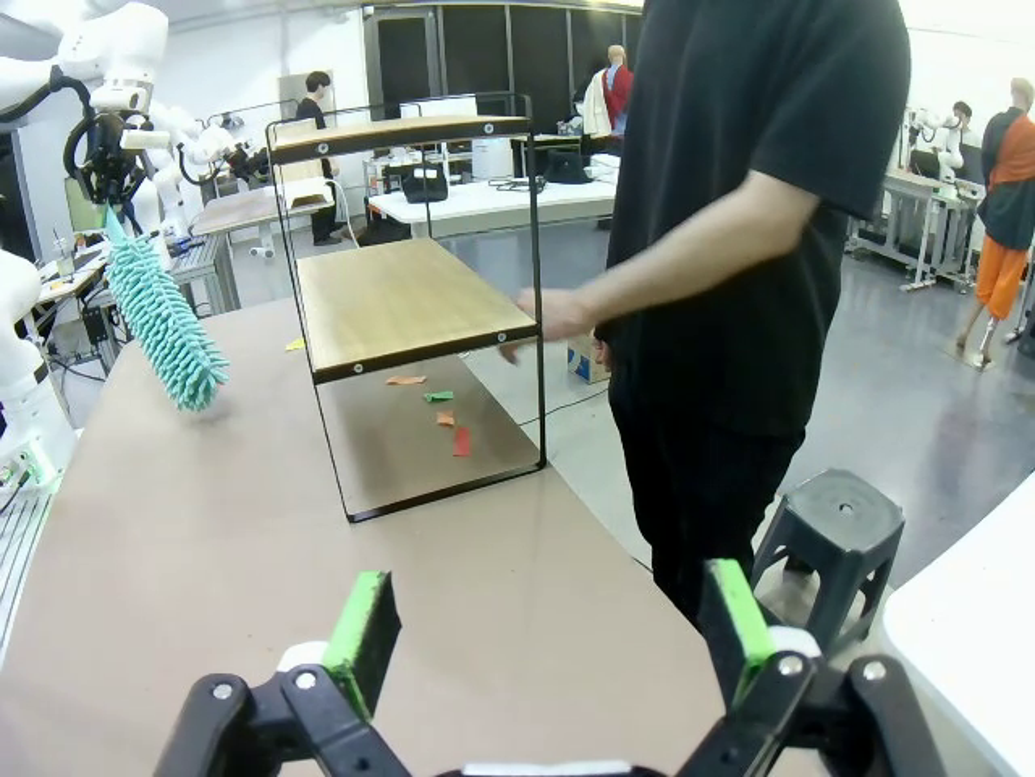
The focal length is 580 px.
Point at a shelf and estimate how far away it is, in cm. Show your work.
Position in the image: (397, 300)
Endpoints: (301, 323), (488, 283)
Apparent size = √((488 - 301)² + (323 - 283)²) = 191 px
Real size ≈ 20.4 cm
Depth = focal length · real size / apparent size = 580 · 20.4 / 191 = 61.9 cm
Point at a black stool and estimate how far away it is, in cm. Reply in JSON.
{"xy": [833, 517], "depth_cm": 108.1}
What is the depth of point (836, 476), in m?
1.188
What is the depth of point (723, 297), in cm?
57.2
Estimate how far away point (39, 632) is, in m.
0.393
